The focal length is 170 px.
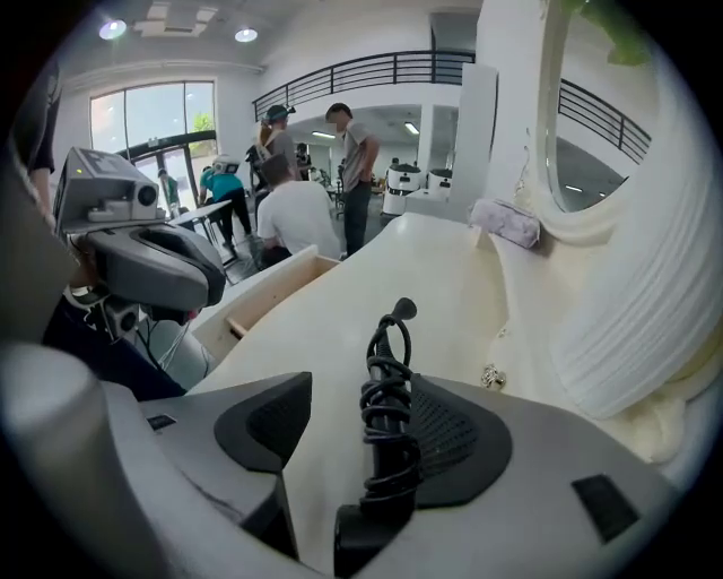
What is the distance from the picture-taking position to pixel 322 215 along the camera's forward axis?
1.03m

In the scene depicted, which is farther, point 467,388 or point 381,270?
point 381,270

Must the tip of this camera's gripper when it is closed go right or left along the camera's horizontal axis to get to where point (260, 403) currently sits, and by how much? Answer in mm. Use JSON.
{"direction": "left", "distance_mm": 32}

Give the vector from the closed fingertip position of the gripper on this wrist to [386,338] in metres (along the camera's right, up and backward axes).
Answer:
(0.032, 0.002, -0.062)

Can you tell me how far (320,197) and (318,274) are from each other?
2.334 feet

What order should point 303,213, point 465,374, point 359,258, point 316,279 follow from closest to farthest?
point 465,374, point 316,279, point 359,258, point 303,213

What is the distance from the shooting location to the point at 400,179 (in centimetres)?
243.9

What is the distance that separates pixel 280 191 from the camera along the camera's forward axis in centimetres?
86.9

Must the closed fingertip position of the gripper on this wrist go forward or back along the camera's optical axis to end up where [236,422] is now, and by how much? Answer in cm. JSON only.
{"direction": "back", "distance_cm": 6.8}

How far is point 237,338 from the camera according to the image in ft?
1.07

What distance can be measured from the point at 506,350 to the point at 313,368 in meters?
0.21

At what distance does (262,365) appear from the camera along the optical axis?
0.580 feet

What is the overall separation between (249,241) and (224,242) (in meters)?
0.40

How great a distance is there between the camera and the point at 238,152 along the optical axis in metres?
3.22

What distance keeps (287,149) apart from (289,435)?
1765 millimetres

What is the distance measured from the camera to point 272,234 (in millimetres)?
990

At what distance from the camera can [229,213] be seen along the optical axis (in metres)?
2.10

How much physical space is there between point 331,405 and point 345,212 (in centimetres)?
149.9

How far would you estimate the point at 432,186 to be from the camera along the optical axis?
2380 millimetres

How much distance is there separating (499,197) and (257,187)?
1.92 metres

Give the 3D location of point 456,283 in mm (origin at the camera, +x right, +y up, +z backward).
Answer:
(193, 11, -320)

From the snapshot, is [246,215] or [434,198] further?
[246,215]

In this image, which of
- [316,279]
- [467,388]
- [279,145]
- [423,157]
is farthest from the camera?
[423,157]

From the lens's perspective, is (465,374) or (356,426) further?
(465,374)

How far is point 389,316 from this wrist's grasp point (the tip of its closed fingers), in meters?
0.08

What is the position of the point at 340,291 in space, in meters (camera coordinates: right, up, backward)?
(-0.038, -0.005, -0.294)

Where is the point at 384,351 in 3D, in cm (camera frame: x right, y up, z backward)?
(2.1, -6.0, -15.6)
